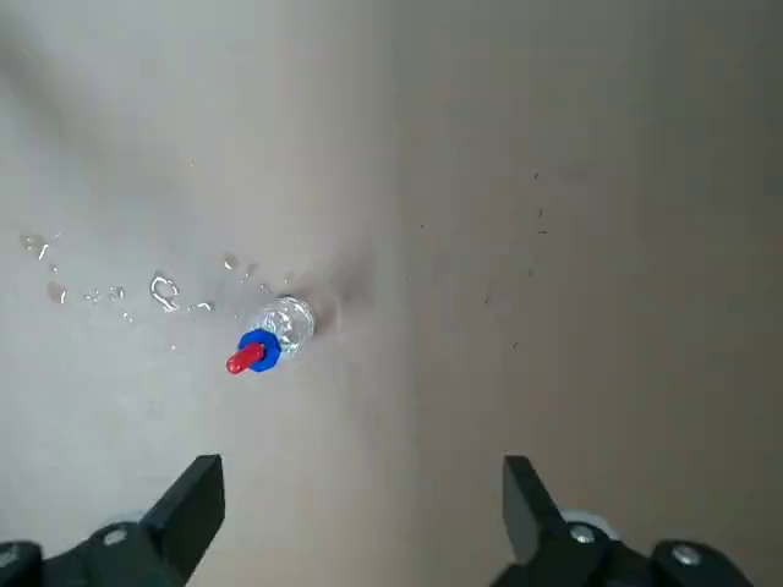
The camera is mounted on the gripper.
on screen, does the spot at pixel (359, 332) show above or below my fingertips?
above

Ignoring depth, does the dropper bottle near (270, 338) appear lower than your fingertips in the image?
no

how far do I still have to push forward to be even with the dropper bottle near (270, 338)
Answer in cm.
24.1 cm

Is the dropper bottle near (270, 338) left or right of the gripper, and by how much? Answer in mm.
left by 95 mm

